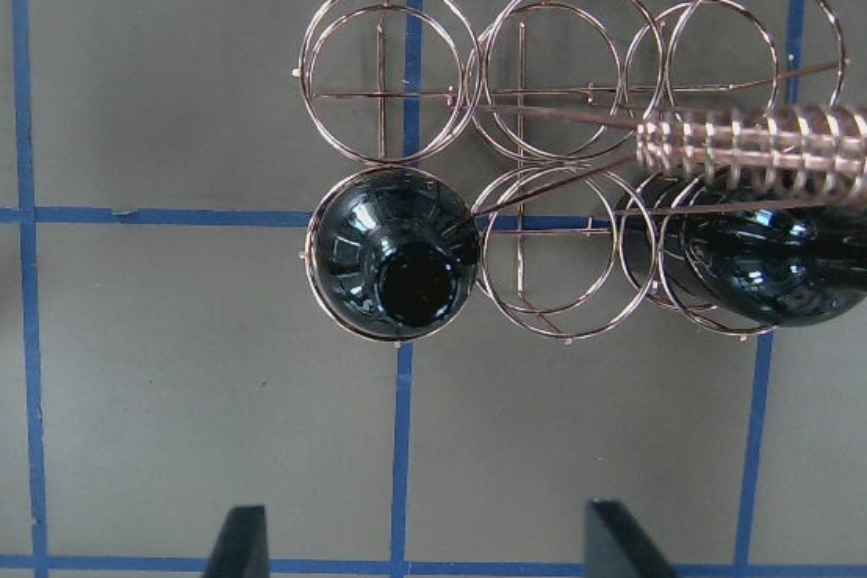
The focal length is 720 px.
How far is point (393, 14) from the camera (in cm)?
44.8
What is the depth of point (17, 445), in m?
0.484
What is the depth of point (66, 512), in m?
0.491
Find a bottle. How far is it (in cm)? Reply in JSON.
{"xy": [392, 251], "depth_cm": 21.3}
